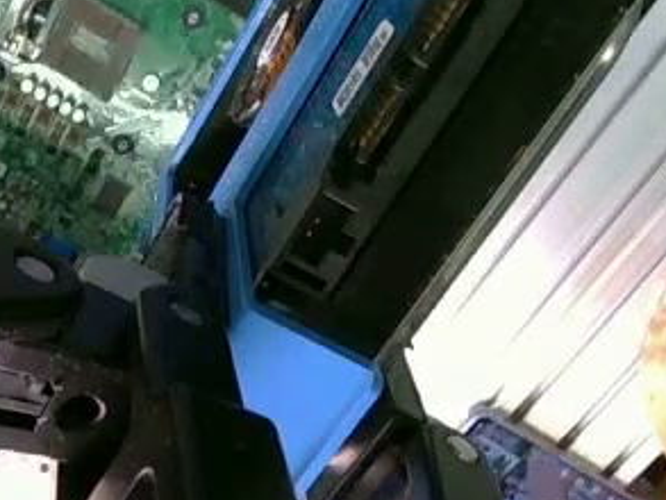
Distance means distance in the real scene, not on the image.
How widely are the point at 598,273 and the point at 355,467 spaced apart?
1.451ft

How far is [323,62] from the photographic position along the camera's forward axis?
0.150 metres

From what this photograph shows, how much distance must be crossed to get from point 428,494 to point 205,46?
380 millimetres

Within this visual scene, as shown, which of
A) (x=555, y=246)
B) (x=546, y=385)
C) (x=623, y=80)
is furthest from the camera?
(x=546, y=385)

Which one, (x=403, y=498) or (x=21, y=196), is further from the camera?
(x=21, y=196)

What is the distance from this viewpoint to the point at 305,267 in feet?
0.438

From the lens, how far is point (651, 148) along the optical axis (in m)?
0.521

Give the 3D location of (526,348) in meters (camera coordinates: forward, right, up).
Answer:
(0.564, 0.117, -0.061)

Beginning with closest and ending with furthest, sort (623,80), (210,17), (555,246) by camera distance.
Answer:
(210,17)
(623,80)
(555,246)

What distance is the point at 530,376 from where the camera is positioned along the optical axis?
571 millimetres

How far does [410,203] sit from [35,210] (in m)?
0.396

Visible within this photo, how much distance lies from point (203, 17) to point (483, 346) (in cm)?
25.6

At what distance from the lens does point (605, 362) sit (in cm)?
57.1

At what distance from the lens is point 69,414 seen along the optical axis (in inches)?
4.13

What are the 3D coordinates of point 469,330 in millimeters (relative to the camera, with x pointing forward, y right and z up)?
(556, 81, -50)

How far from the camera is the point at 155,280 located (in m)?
0.128

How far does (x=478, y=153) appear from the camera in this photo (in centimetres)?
12.7

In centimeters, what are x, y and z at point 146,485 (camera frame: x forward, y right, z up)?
(9.0, -1.9, -2.4)

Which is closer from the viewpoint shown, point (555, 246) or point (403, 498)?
point (403, 498)

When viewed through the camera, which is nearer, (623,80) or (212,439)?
(212,439)

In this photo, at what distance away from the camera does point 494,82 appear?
0.407 feet

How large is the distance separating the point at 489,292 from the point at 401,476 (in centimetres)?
43.0

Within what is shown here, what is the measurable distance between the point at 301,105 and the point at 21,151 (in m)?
0.358
